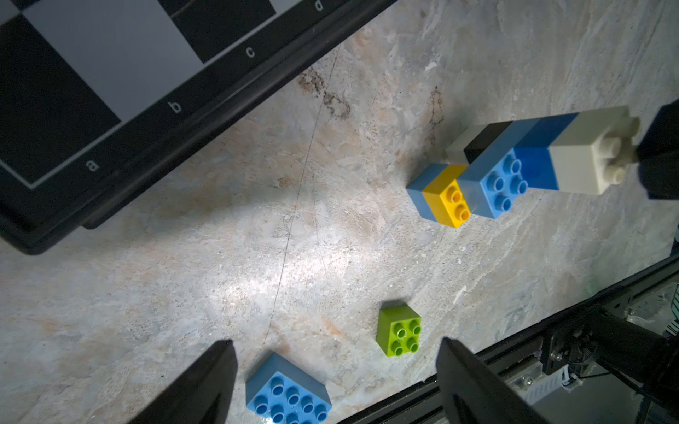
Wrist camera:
[request] Sideways bump of the lime-green square brick located at <401, 330> with the gripper: trailing edge is right or left, camera view? Format: JSON
[reply] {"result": "left"}
[request] Viewed upside down, would the loose blue oblong brick located at <288, 394> look lower in the photo than the lime-green square brick located at <401, 330>? Format: JSON
[reply] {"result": "no"}
[request] Would a robot that believes the lime-green square brick located at <401, 330> is further right than the loose blue oblong brick located at <288, 394> in this view be mistaken? Format: JSON
[reply] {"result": "no"}
[request] If the photo is rotated 90 degrees clockwise, which ends up farther left: the lime-green square brick located at <401, 330> or the loose blue oblong brick located at <288, 394>? Format: JSON
[reply] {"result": "the loose blue oblong brick"}
[request] To make the centring error on the black-and-grey chequered board located at <110, 72> worse, should the camera be rotated left or right? Format: JSON
[reply] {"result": "right"}
